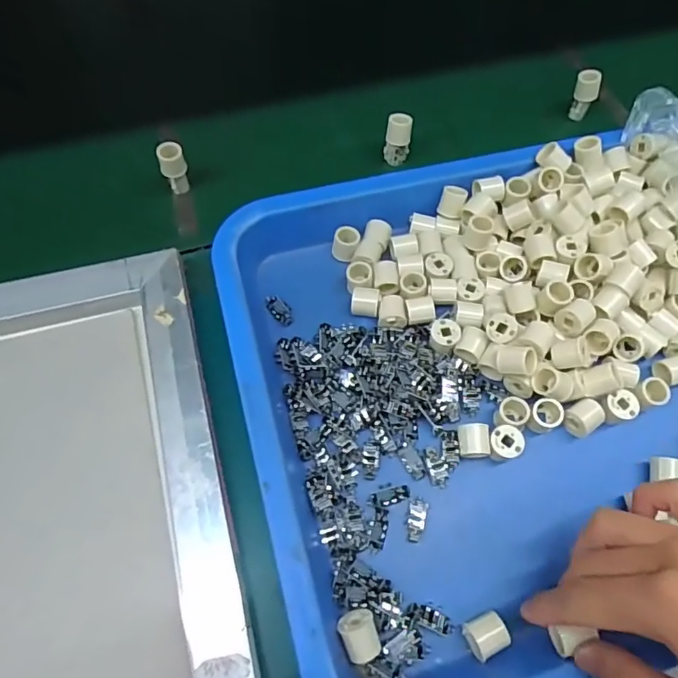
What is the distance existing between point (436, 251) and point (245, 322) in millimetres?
151

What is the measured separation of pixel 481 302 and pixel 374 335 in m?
0.080

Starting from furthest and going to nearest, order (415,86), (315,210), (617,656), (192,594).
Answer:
1. (415,86)
2. (315,210)
3. (192,594)
4. (617,656)

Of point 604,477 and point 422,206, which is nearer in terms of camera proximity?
point 604,477

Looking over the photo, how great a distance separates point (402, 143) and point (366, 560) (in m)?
0.322

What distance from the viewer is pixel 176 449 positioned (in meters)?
0.319

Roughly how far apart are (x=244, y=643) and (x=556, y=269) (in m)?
0.299

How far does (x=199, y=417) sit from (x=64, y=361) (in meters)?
0.181

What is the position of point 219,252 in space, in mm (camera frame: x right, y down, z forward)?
(-82, -59, 360)

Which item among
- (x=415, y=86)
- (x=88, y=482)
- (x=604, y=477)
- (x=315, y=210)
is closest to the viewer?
(x=604, y=477)

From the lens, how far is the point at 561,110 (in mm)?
522

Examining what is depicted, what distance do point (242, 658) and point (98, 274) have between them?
256mm

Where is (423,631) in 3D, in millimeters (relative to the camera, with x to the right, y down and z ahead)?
(47, 163, 293)

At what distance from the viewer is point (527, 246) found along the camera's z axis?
1.249ft

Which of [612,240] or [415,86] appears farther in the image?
[415,86]

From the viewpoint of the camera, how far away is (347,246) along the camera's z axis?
15.61 inches

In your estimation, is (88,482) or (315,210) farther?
(88,482)

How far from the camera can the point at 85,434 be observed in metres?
0.472

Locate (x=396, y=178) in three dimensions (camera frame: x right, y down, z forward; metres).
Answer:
(0.045, -0.126, 0.411)

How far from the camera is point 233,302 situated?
13.59 inches

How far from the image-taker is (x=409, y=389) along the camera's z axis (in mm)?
345

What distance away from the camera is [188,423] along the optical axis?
0.325 meters

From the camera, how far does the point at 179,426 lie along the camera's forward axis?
1.071 feet
